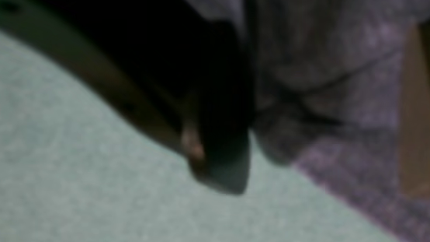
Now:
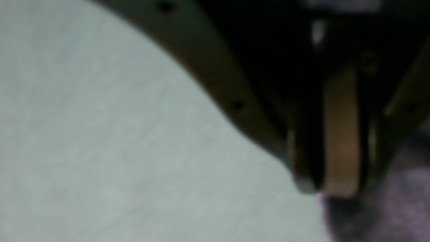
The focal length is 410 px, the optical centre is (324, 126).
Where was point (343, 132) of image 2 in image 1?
moved
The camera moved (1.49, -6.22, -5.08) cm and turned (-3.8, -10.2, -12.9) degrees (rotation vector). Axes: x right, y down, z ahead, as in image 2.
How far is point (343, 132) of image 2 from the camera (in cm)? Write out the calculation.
Match in image 1: it moved, so can't triangulate
Estimated depth ≈ 9.4 cm
